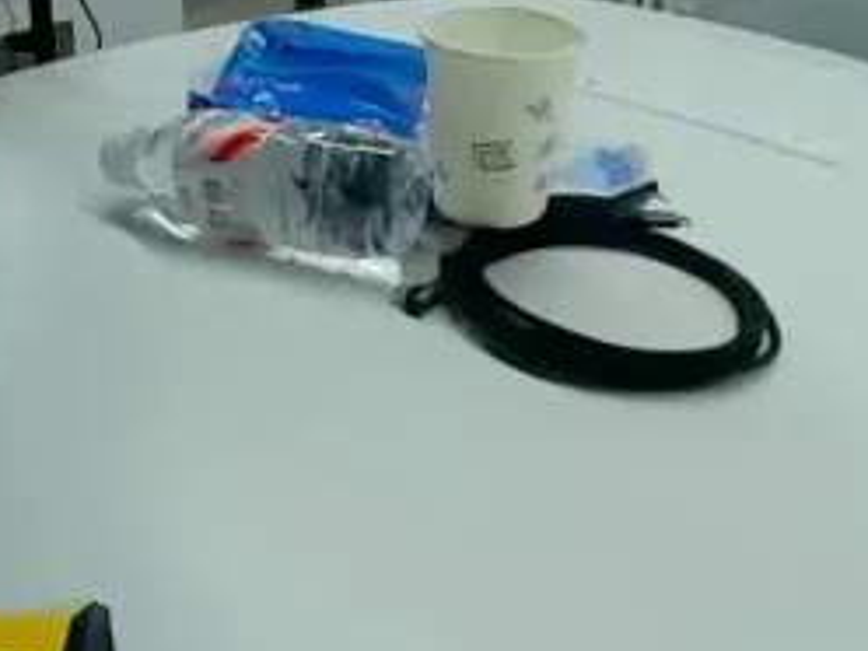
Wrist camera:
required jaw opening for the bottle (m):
0.054
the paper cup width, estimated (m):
0.057
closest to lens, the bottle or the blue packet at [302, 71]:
bottle
